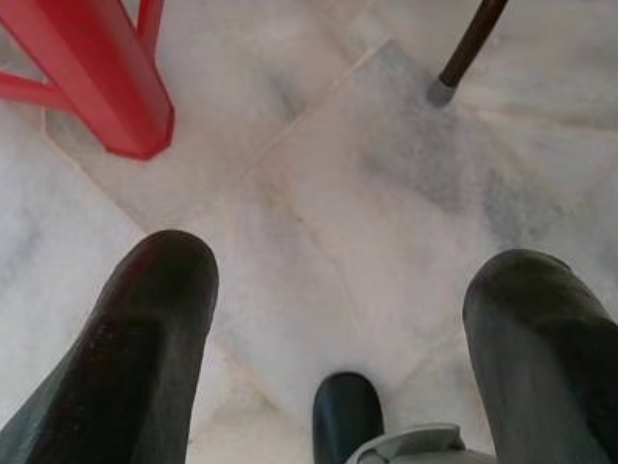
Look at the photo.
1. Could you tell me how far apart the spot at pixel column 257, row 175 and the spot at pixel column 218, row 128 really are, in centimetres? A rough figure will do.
about 7 centimetres
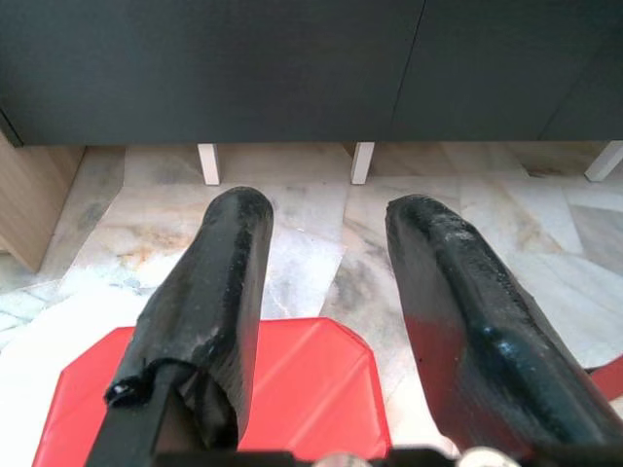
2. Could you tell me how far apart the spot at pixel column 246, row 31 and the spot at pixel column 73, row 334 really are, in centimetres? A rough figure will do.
about 67 centimetres
